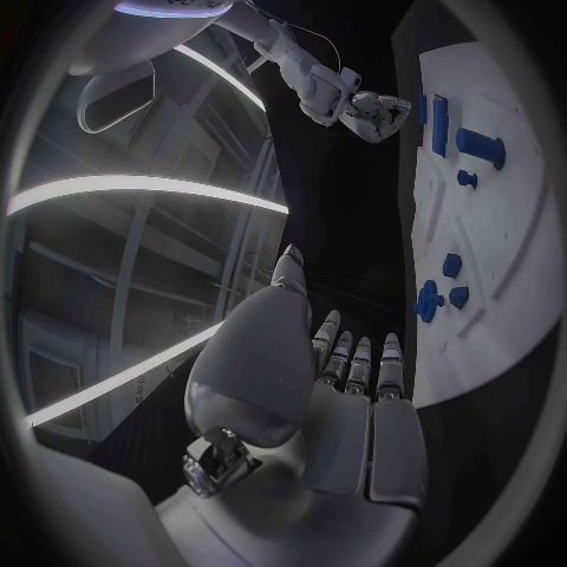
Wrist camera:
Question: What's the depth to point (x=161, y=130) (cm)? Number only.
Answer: 133

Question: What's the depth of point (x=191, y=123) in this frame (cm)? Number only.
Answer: 160

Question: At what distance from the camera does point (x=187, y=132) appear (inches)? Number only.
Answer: 63

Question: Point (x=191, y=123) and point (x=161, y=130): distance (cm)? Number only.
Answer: 46

